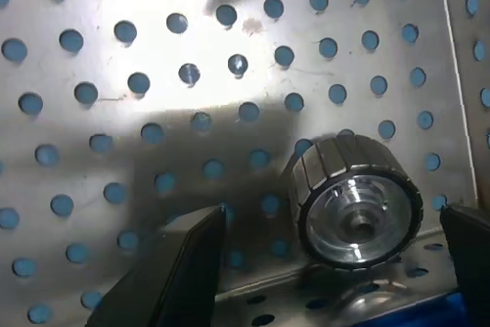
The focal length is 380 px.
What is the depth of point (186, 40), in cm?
12.7
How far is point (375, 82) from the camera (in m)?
0.142
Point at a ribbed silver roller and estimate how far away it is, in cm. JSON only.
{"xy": [356, 205], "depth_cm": 11.6}
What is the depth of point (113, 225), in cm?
12.9
